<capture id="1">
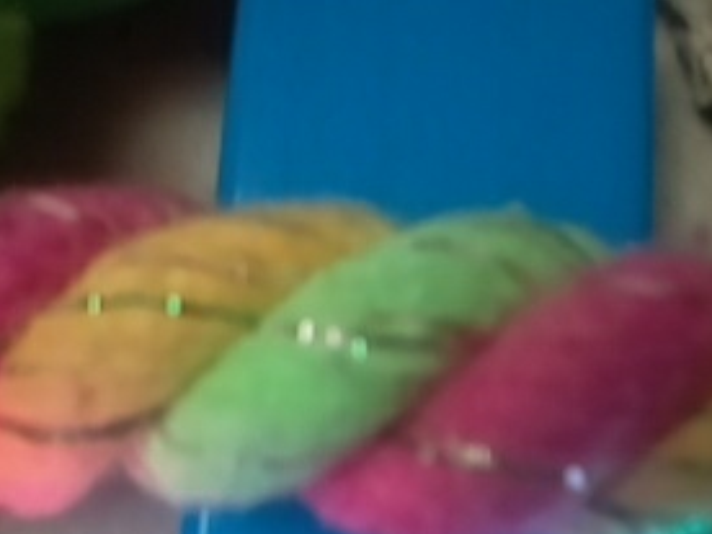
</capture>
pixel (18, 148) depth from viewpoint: 3 inches
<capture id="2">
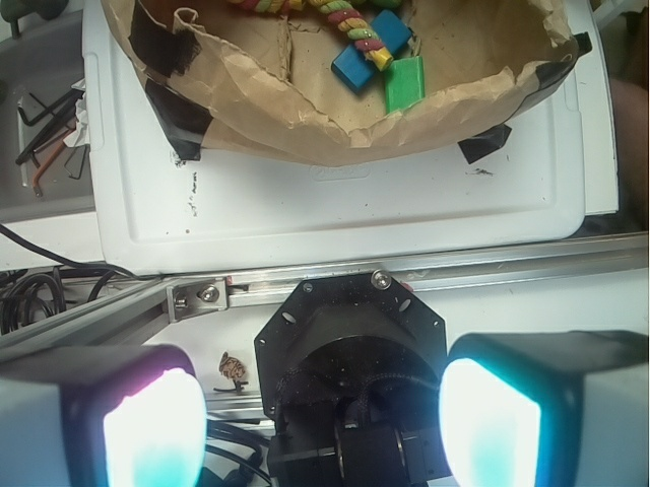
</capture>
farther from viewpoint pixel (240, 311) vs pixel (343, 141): pixel (240, 311)
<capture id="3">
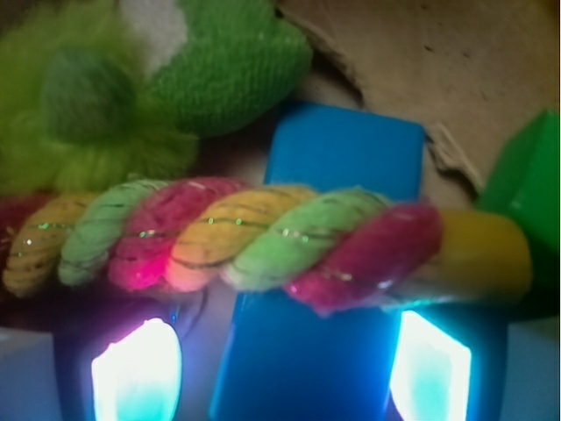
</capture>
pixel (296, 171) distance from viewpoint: 3 inches
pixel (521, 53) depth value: 3 inches
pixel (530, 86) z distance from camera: 3 inches
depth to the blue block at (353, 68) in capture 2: 10 inches
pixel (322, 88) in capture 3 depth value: 3 inches
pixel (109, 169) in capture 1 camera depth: 3 inches
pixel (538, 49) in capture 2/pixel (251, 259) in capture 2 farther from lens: pixel (251, 259) in capture 2
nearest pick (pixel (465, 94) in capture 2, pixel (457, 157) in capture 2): pixel (465, 94) in capture 2
